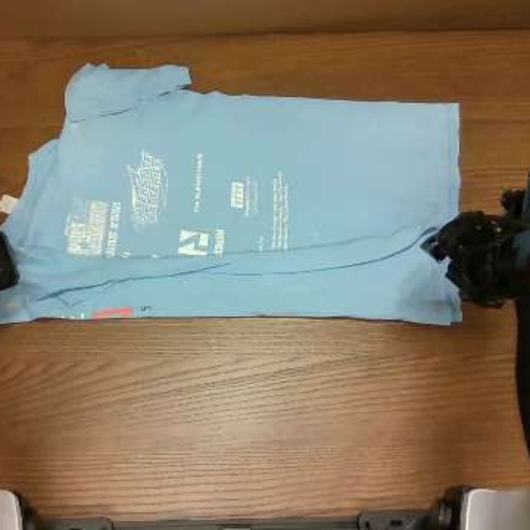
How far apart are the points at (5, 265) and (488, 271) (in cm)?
55.6
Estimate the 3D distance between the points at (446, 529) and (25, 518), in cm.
43.9
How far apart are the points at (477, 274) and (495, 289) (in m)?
0.041
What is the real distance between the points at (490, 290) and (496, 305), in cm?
1.9
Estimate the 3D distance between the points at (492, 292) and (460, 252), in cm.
6.4
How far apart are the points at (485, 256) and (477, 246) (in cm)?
2.2
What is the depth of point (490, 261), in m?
0.728
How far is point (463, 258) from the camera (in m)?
0.765
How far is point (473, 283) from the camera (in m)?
0.769
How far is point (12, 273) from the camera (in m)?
0.810
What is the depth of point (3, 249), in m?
0.814
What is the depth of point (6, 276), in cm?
81.1
